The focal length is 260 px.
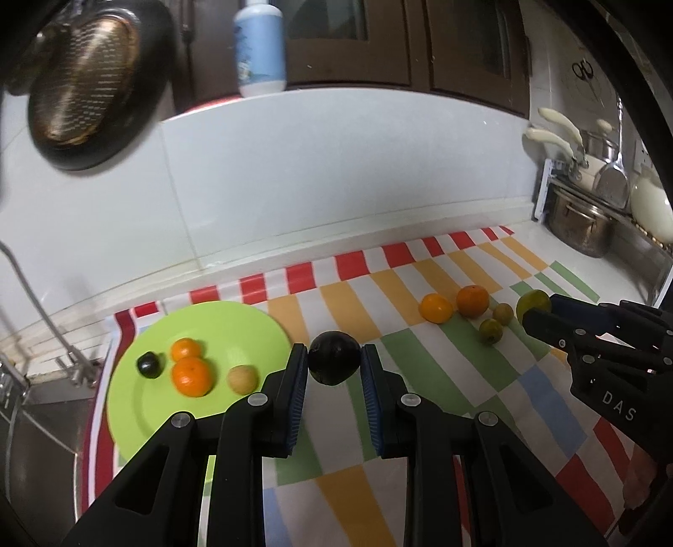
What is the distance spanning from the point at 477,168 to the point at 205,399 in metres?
0.53

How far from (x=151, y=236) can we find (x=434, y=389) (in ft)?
1.20

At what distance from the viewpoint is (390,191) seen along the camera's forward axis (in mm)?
354

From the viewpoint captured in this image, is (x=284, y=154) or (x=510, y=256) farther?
(x=510, y=256)

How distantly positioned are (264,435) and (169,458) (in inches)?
1.14

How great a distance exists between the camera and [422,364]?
23.2 centimetres

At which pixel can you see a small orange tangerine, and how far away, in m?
[185, 349], 0.228 m

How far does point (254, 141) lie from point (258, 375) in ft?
0.83

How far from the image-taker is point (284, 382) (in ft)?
0.28

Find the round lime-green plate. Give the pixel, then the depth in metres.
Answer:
(227,320), 0.279 metres

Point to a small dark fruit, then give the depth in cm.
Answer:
(148, 364), 21.4 cm

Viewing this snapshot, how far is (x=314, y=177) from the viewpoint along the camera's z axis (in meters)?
0.31

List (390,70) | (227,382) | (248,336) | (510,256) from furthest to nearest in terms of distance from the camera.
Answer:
(510,256)
(390,70)
(248,336)
(227,382)

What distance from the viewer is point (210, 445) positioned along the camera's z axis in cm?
6.0

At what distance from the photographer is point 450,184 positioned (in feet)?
1.25

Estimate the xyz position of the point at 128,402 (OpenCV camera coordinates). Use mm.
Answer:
(-216, 122, 186)

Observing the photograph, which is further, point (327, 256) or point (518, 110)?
point (518, 110)

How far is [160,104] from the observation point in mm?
184

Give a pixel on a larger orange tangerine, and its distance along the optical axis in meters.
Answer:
[192,377], 0.195 meters

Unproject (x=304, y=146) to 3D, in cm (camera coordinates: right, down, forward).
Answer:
(-3.5, -16.8, 27.8)

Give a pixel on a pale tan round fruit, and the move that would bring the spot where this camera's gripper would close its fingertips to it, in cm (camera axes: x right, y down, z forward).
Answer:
[242,379], offset (-7.9, 4.7, 7.5)

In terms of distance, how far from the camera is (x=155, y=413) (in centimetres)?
18.9
